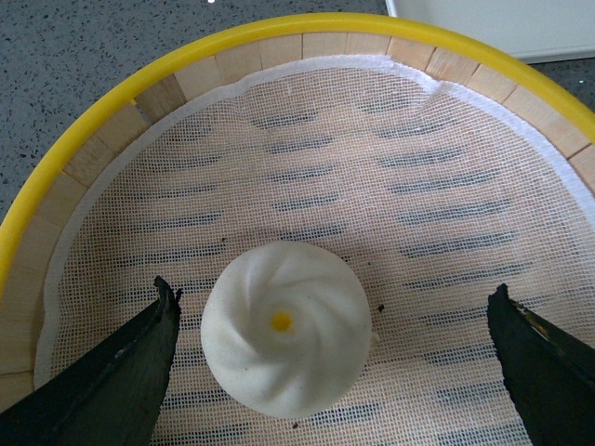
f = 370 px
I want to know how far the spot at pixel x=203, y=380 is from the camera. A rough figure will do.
134 millimetres
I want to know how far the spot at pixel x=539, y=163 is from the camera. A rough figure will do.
141 millimetres
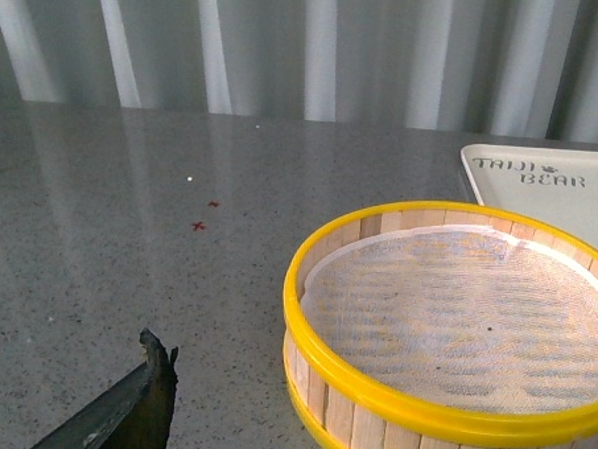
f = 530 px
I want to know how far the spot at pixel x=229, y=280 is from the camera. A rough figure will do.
428 millimetres
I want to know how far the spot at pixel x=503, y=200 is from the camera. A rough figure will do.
568 millimetres
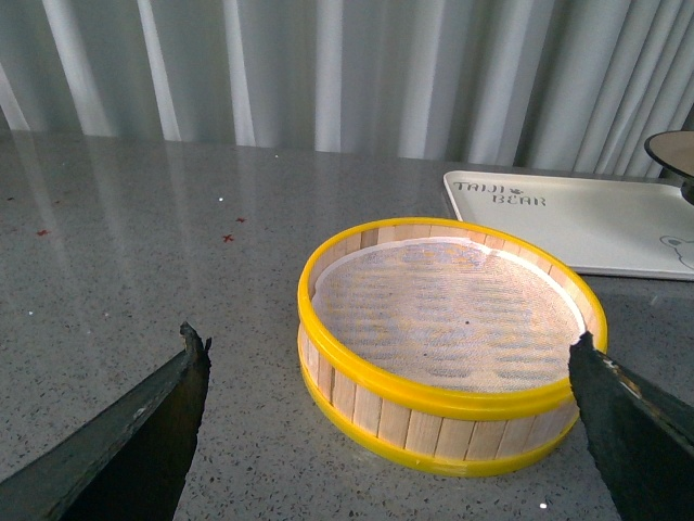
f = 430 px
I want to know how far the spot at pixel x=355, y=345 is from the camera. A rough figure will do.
314 millimetres
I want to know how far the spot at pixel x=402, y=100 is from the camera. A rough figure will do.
727 millimetres
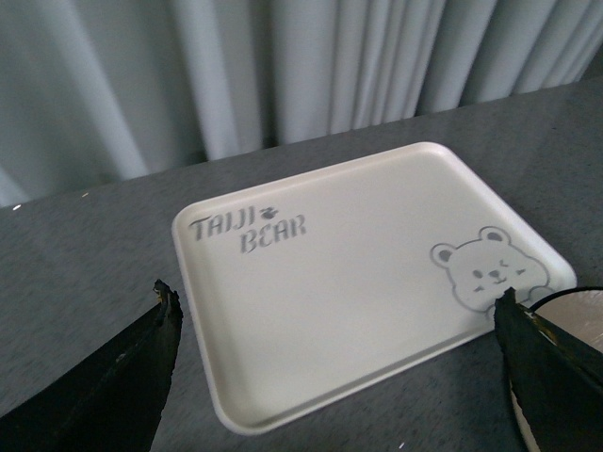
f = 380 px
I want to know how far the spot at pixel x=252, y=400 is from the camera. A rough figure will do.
303 millimetres
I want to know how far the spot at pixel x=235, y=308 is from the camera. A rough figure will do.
375 millimetres
